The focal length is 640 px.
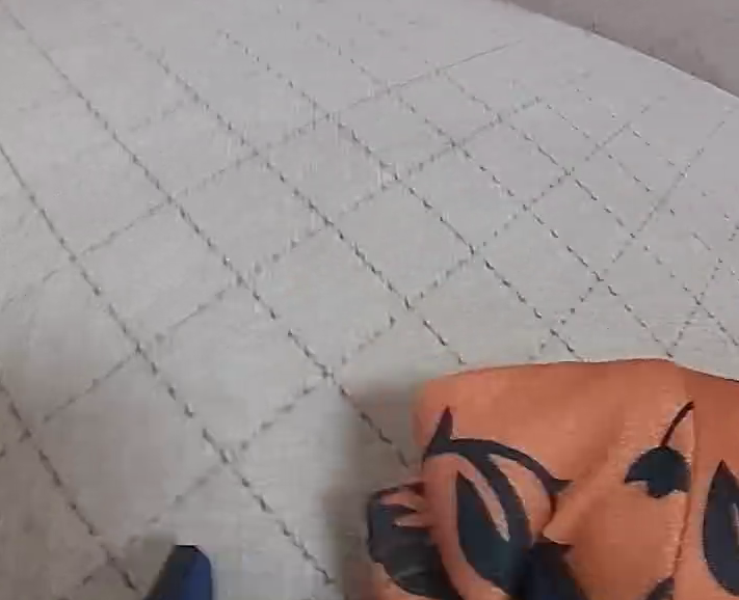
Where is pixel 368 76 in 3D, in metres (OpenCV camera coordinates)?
(0.000, -0.080, 0.218)

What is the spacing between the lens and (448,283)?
0.151 metres

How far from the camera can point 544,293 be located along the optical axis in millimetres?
157

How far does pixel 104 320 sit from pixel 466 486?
3.04 inches

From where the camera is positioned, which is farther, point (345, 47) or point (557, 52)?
point (557, 52)

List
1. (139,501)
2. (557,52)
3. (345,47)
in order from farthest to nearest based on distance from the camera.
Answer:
1. (557,52)
2. (345,47)
3. (139,501)

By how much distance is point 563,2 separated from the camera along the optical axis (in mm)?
366

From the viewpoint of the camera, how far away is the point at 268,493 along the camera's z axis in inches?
4.14

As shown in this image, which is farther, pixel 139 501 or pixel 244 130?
pixel 244 130

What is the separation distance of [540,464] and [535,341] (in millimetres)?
43

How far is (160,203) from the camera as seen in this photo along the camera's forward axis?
0.149 meters

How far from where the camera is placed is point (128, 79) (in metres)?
0.187

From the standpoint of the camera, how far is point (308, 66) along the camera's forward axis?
215 mm

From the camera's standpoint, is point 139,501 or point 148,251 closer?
point 139,501

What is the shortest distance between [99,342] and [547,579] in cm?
9.3

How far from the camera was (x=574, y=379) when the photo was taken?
117 mm

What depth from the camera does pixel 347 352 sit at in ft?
0.425

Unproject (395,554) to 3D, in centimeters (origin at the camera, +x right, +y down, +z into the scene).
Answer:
(0.4, 4.2, 10.1)

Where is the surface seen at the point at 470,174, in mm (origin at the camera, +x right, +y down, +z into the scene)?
(30, -38, 187)

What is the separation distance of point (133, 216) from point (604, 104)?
204mm

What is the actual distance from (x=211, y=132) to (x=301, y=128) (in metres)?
0.027

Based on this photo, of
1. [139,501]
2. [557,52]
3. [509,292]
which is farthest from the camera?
[557,52]

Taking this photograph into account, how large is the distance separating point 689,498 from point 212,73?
0.183 m
